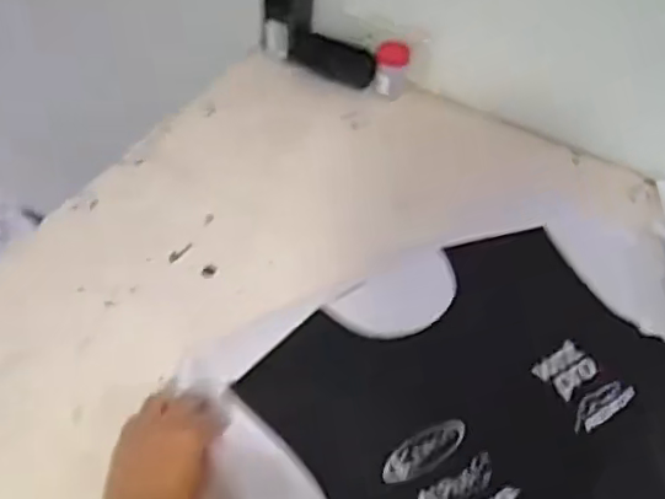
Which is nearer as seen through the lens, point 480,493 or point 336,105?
point 480,493

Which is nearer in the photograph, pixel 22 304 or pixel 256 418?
pixel 256 418

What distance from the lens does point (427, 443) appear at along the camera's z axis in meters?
0.638

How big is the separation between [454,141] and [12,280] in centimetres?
54.1

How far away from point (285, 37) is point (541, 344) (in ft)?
1.856

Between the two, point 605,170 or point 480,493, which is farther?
point 605,170

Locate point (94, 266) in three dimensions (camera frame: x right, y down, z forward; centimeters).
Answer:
(-24.9, 1.7, 76.4)

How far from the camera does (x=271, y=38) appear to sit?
1.042 metres

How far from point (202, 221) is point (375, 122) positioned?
0.278 metres

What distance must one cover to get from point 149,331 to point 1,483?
0.182 metres

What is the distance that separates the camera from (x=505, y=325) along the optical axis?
73.2 centimetres

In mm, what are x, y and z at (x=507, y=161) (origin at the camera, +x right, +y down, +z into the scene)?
(221, -111, 907)

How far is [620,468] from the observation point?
2.041 feet

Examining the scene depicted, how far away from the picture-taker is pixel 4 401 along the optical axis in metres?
0.652

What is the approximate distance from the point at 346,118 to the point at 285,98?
0.087 meters

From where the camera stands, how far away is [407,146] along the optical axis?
911 millimetres

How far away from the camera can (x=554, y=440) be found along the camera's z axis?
64.5cm

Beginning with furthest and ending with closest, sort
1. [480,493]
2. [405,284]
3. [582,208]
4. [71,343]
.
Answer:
1. [582,208]
2. [405,284]
3. [71,343]
4. [480,493]

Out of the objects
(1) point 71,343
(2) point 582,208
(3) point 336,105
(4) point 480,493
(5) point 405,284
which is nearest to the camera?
(4) point 480,493

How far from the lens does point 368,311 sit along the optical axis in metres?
0.743

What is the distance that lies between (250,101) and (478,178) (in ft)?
1.048

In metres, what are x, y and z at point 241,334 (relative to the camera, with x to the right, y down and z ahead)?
(-0.088, 0.083, 0.704)

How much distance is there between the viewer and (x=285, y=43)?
3.362 ft
